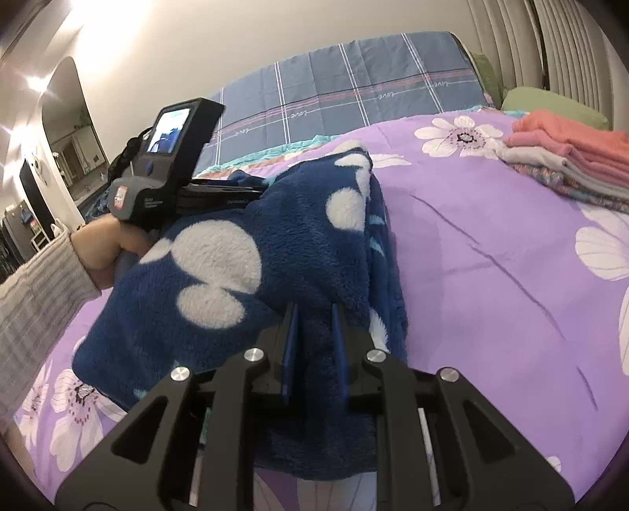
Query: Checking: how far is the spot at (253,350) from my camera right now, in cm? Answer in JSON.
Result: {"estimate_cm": 7.9}
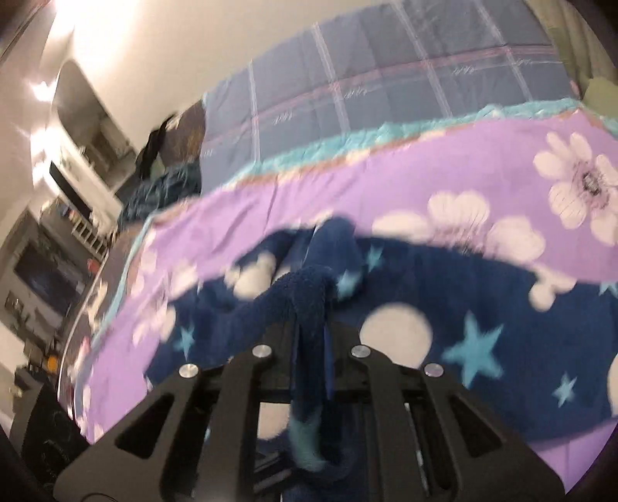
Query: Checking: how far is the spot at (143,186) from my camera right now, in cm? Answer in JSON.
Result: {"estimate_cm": 98.6}
